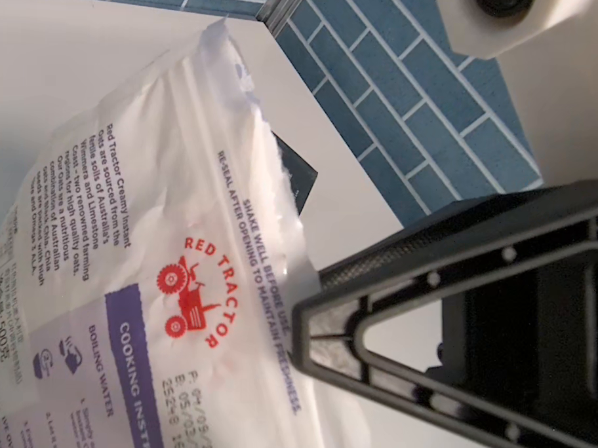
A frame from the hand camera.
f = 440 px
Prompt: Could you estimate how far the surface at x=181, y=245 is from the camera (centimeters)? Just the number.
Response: 10.3

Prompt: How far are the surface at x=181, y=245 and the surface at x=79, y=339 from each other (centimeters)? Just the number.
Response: 3.7

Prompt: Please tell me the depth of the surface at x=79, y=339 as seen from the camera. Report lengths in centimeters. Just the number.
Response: 10.4

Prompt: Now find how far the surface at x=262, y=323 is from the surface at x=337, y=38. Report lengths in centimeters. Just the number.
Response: 65.2

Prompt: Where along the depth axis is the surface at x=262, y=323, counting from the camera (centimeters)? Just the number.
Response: 9.9

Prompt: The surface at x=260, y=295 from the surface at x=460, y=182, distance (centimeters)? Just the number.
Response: 58.8

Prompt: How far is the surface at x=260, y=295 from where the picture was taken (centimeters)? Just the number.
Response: 10.1

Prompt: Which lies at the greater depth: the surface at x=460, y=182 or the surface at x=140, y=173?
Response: surface at x=460, y=182

